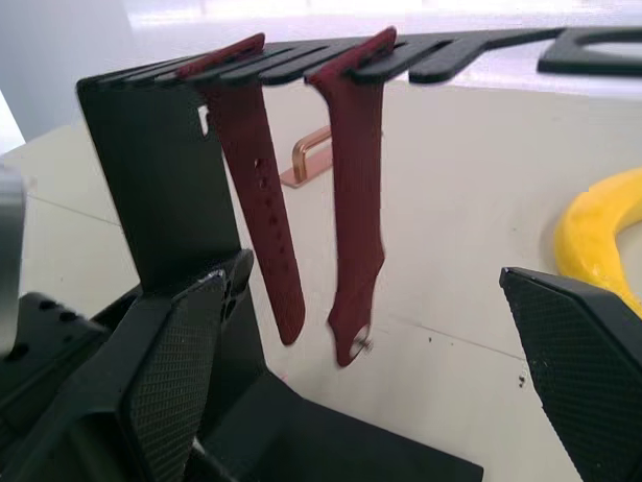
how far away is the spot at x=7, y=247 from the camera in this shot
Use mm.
73 millimetres.

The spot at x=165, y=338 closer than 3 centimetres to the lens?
No.

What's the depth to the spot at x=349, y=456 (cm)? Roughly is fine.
Maybe 18 centimetres.

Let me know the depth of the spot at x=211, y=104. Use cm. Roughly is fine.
Its depth is about 9 centimetres.

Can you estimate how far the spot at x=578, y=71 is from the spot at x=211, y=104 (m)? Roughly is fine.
It's about 0.07 metres.

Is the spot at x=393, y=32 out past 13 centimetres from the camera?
No.

